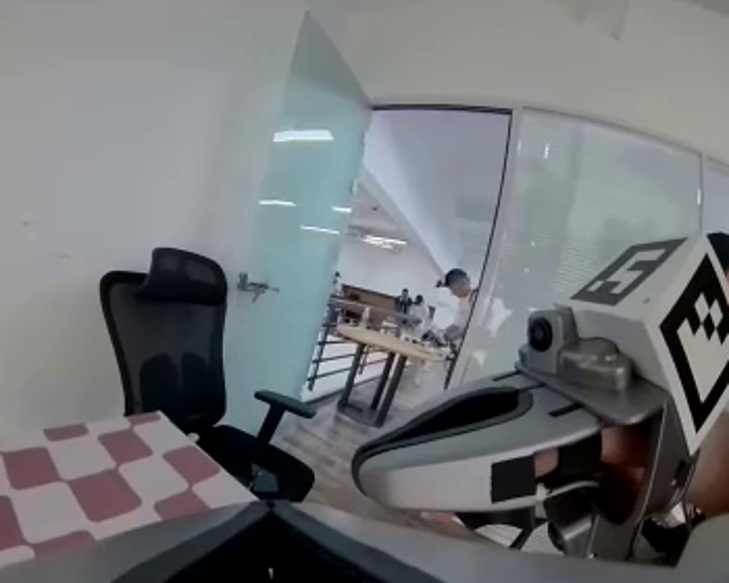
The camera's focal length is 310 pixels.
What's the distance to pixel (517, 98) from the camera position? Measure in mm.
1816 millimeters
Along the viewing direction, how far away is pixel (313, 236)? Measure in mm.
1785 millimeters
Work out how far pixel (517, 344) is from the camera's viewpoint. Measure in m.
1.724 meters
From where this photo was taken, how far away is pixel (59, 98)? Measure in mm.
555 millimeters
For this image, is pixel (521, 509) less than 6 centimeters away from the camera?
Nope
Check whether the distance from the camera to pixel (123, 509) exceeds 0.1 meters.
Yep
